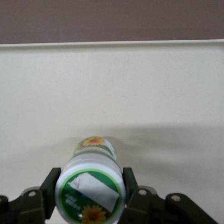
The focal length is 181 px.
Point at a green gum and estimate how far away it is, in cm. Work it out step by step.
Pixel: (90, 186)
Endpoints: (57, 180), (122, 180)
Apparent size = 122 − 57 = 65 px
True size ≈ 4.6 cm
Depth = focal length × true size / apparent size = 181 × 4.6 / 65 = 12.8 cm
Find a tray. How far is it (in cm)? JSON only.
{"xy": [176, 84], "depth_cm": 23.8}
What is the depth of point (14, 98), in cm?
24.8
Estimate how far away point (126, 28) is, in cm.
23.6
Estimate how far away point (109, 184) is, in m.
0.127
